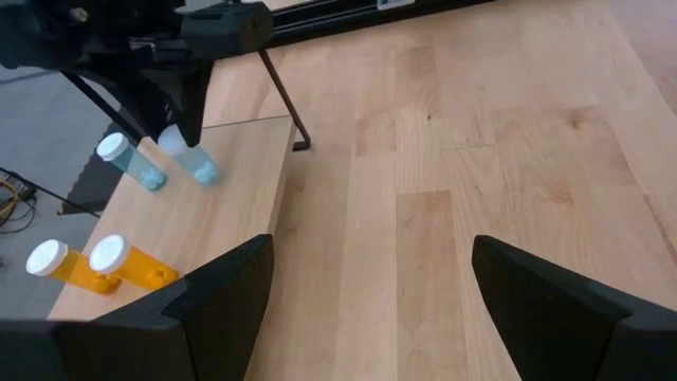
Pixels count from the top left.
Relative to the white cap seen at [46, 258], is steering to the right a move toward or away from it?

away from

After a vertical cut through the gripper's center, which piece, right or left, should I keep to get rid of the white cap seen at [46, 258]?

right

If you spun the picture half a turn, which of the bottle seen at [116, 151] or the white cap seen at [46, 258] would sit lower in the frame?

the bottle

